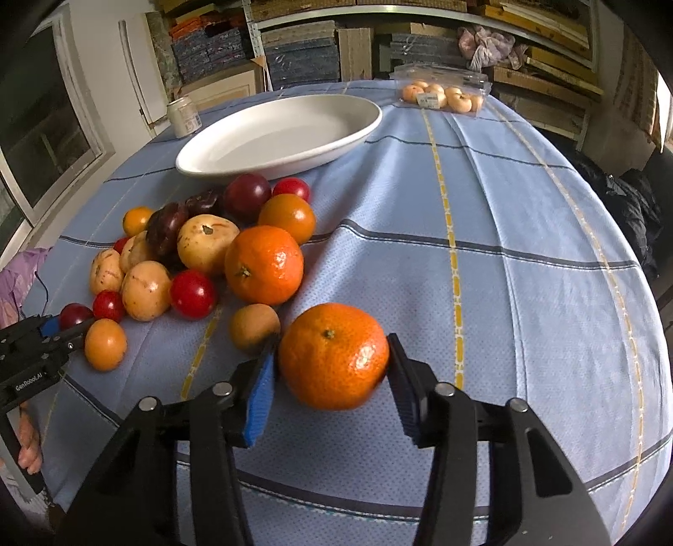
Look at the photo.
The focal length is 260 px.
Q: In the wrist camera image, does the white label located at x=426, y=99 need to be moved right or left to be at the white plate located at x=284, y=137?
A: left
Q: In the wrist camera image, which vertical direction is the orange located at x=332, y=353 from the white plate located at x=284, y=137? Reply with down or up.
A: down
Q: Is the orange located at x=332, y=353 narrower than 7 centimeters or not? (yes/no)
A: Yes.
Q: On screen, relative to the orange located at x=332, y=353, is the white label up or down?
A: up
